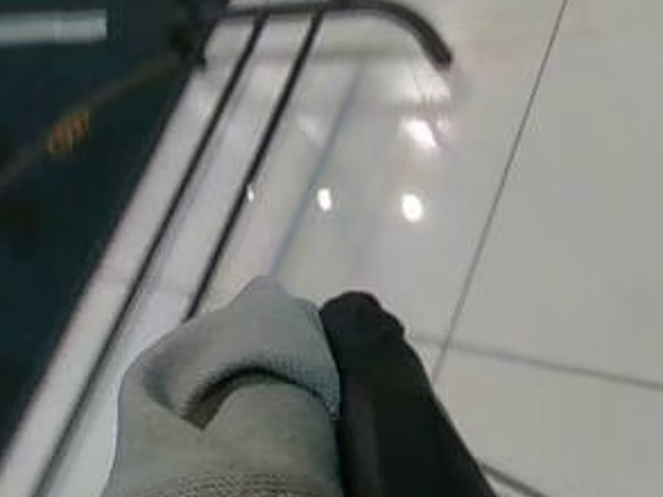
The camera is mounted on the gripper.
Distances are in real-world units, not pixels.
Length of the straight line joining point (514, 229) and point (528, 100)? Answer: Around 18.2 cm.
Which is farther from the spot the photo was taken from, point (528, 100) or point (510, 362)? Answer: The more distant is point (528, 100).
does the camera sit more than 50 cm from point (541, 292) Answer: Yes.
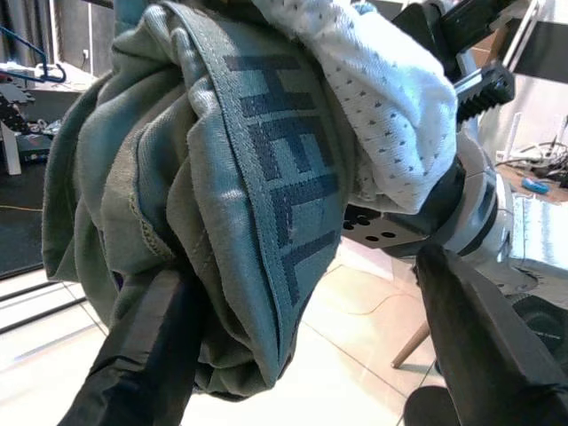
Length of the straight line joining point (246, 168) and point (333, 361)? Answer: Around 102.2 cm.
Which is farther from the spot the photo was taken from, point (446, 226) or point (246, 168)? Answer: The more distant is point (446, 226).
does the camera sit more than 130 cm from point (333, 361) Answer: No.
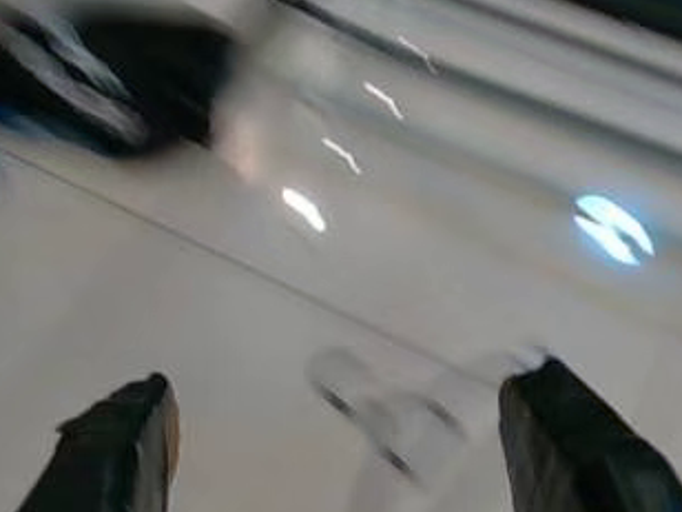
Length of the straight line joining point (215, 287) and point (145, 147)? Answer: Around 20.4 cm.
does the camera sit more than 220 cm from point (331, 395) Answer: No.
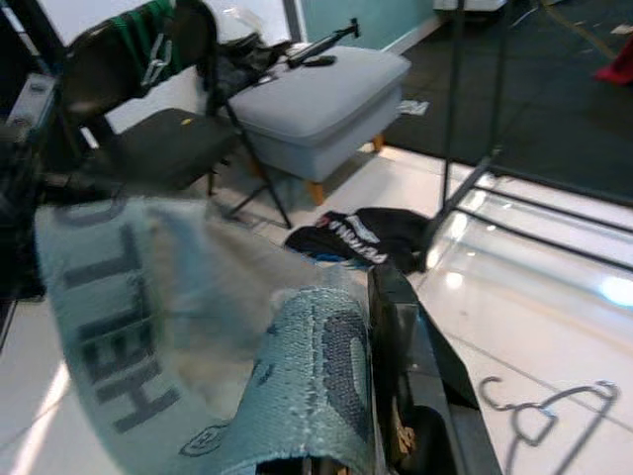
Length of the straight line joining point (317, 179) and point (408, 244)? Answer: Around 32.6 cm.
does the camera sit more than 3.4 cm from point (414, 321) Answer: Yes.
